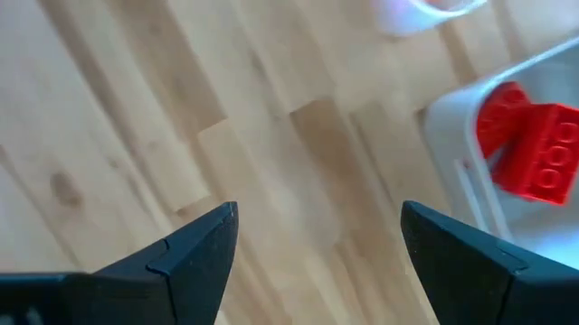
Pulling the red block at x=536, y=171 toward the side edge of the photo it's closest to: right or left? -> right
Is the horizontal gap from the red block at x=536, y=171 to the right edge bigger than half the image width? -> no
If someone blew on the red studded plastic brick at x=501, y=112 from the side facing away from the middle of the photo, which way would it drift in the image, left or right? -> left
